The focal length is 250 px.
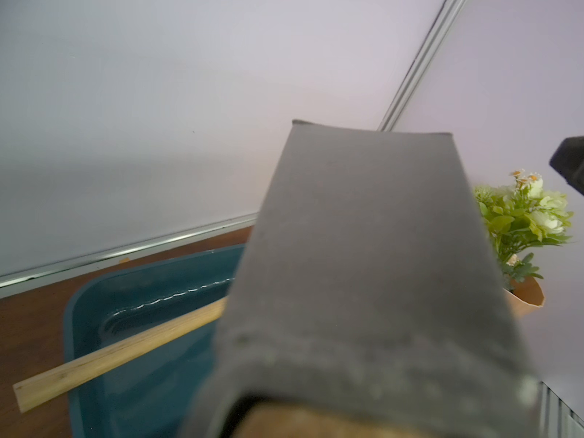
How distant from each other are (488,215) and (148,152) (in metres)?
0.600

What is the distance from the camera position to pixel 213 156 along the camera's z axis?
0.449 m

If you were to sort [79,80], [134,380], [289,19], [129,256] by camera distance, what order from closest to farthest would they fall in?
[79,80], [134,380], [289,19], [129,256]

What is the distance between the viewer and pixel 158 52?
31.4cm

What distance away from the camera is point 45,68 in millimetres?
271

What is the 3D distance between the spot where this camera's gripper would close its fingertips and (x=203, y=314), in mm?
289

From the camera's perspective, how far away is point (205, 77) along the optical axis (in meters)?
0.361

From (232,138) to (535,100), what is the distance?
1.923 feet

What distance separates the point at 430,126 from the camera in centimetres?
60.7

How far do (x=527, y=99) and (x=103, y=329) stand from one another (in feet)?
2.674

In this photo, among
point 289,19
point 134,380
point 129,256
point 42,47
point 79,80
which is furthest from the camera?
point 129,256

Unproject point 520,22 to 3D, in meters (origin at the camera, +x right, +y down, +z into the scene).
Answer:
(0.433, -0.348, 0.455)

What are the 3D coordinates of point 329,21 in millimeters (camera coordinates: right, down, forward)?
(63, -298, 420)

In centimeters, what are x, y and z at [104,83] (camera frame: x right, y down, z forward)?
(-20.2, -13.8, 30.3)

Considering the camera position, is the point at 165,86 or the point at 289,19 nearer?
the point at 165,86

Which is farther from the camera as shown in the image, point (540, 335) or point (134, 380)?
point (540, 335)

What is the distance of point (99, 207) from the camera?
386mm

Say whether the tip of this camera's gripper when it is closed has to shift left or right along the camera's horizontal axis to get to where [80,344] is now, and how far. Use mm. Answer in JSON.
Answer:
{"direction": "left", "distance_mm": 257}

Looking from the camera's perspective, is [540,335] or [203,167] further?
[540,335]

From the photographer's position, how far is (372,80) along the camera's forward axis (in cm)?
58.0

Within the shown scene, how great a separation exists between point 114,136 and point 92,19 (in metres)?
0.113

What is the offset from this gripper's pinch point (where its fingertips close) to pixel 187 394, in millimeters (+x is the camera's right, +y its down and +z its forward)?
(-147, 162, 236)

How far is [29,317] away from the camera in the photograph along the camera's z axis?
0.345 metres

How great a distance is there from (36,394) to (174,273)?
18.7 centimetres

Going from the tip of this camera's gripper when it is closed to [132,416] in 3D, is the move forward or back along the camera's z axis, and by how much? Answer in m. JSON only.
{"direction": "forward", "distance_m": 0.206}

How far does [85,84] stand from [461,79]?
0.664 m

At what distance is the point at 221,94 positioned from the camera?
389 mm
